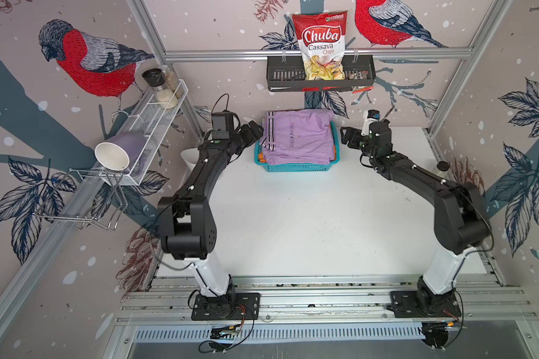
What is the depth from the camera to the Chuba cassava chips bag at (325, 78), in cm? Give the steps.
Edge pixels: (306, 79), (344, 78)
Physical size ≈ 13.9 cm
Apparent size = √((344 - 306)² + (79 - 78)²) = 38 px
Focal length ≈ 240 px
Depth = focal length · physical size / apparent size = 240 · 13.9 / 38 = 87.8 cm
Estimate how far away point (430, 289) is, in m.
0.645
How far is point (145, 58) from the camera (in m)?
0.878
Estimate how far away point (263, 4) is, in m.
0.848
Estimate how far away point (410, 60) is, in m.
1.013
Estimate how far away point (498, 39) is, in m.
0.879
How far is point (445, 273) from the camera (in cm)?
57.9
